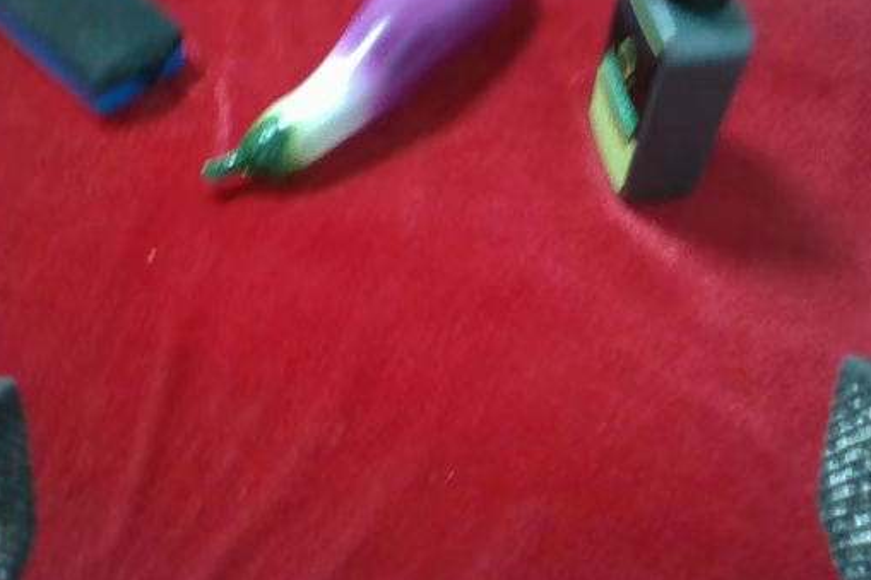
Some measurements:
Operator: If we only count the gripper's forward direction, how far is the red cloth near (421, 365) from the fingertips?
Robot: 9.8 in along the approach axis.
